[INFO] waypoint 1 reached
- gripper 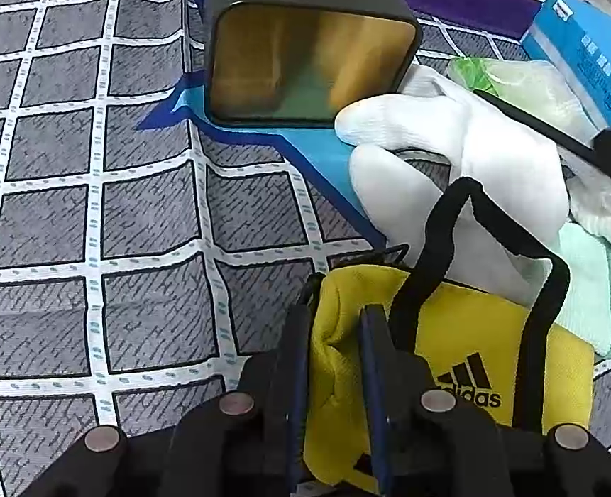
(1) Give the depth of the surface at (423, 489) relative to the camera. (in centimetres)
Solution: 6.9 centimetres
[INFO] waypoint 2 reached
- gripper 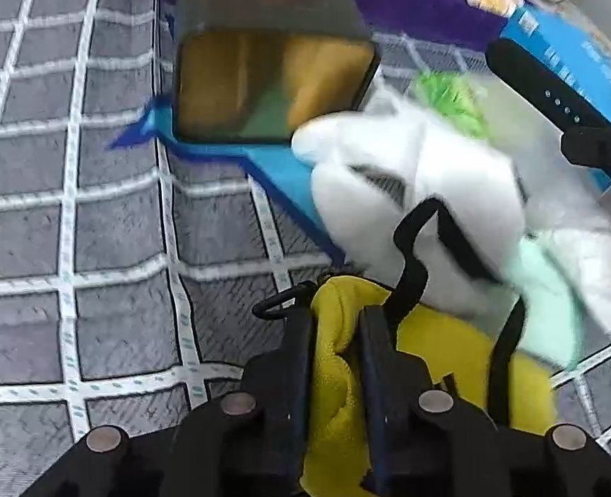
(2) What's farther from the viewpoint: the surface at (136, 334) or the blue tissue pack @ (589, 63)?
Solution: the blue tissue pack @ (589, 63)
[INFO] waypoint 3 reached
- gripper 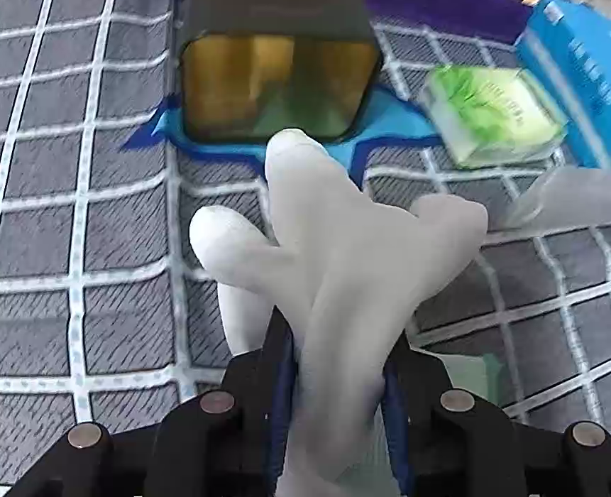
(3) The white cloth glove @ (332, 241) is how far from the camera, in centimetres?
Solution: 10.7 centimetres
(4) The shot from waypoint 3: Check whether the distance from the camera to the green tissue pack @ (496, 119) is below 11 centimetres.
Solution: no
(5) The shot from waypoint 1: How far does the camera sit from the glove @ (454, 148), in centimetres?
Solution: 15.4 centimetres
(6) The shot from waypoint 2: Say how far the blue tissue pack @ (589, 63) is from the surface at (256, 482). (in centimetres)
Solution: 30.6 centimetres
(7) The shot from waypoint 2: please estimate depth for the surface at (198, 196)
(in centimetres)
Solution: 17.1 centimetres
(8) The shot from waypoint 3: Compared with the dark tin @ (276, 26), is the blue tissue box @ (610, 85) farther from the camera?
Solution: yes
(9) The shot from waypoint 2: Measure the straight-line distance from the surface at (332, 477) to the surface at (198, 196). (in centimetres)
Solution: 11.6 centimetres
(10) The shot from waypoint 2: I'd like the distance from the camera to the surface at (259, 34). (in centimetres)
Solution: 14.2 centimetres
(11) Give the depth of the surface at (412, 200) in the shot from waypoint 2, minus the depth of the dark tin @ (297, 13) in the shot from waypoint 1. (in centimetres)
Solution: 3.0 centimetres
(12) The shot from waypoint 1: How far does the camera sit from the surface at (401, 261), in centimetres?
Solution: 16.0 centimetres
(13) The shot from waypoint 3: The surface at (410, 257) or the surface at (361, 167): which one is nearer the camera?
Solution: the surface at (410, 257)
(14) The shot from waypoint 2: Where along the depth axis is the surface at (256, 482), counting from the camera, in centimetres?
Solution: 7.0 centimetres
